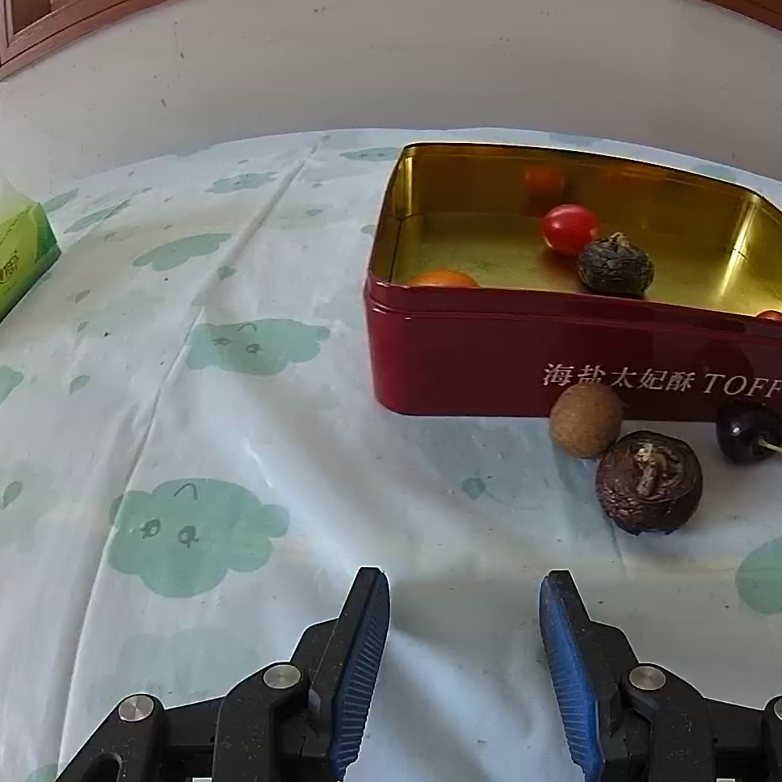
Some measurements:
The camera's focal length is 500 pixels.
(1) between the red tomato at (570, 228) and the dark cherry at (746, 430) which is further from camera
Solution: the red tomato
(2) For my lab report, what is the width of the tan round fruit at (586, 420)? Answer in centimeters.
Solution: 2 centimeters
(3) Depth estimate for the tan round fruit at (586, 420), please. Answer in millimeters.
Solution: 153 millimeters
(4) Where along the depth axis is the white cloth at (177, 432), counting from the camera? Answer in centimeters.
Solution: 17 centimeters
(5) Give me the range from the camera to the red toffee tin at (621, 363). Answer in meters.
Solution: 0.16 meters
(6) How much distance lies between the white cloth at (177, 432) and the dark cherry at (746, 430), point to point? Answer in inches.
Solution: 8 inches
